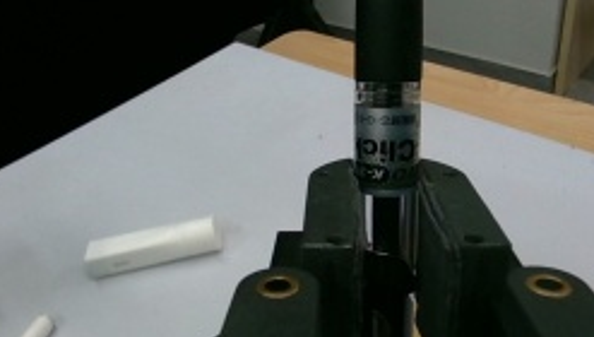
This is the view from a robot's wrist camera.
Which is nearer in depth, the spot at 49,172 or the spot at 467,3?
the spot at 49,172

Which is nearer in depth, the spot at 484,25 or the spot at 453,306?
the spot at 453,306

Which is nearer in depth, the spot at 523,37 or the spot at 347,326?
the spot at 347,326

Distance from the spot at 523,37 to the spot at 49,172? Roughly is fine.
1.34m

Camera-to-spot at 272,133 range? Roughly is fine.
0.47m

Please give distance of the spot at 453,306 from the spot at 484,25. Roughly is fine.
1.58m

